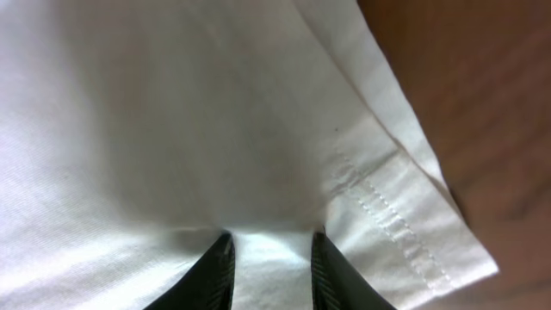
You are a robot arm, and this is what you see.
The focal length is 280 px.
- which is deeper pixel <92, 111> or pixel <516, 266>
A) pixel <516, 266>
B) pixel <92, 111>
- A)
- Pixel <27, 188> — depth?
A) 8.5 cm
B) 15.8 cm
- A)
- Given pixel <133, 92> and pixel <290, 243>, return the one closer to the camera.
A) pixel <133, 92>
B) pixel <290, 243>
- A)
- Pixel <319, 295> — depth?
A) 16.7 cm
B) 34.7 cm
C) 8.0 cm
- C)
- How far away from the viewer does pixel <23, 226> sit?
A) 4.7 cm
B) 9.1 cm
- B)
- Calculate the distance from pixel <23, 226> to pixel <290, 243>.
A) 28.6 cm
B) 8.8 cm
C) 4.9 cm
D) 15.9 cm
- B)
